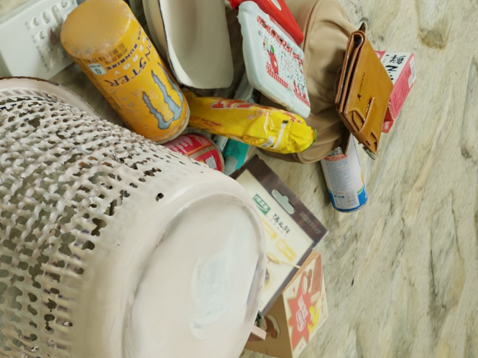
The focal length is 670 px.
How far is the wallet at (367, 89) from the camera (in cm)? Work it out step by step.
Edges: (363, 23), (372, 155)
Physical span ≈ 15.7 cm
Span in pixels = √((372 - 363)² + (155 - 23)²) = 132 px
Depth = focal length × physical span / span in pixels = 670 × 15.7 / 132 = 79.7 cm
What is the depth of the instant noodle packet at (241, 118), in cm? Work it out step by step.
Edges: (188, 108), (315, 139)
Physical span ≈ 12.7 cm
Span in pixels = √((315 - 188)² + (139 - 108)²) = 131 px
Depth = focal length × physical span / span in pixels = 670 × 12.7 / 131 = 65.0 cm
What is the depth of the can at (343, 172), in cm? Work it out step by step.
Edges: (347, 135), (362, 207)
Physical span ≈ 10.4 cm
Span in pixels = √((362 - 347)² + (207 - 135)²) = 74 px
Depth = focal length × physical span / span in pixels = 670 × 10.4 / 74 = 94.2 cm
